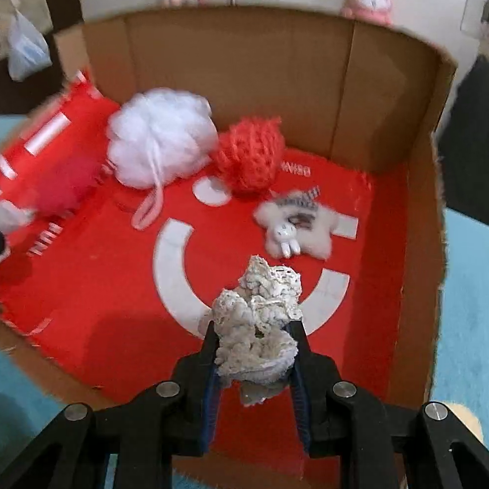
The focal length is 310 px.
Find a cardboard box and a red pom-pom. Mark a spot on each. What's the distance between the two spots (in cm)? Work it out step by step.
Cardboard box: at (358, 95), depth ≈ 21.1 cm
Red pom-pom: at (248, 155), depth ≈ 20.5 cm
Offset across the image ≈ 10.5 cm
Depth offset = 21.1 - 20.5 = 0.6 cm
Distance = √(offset across the image² + depth offset²) = √(10.5² + 0.6²) = 10.5 cm
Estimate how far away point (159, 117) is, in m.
0.218
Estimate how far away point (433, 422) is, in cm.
5.9
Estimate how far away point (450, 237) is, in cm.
23.2
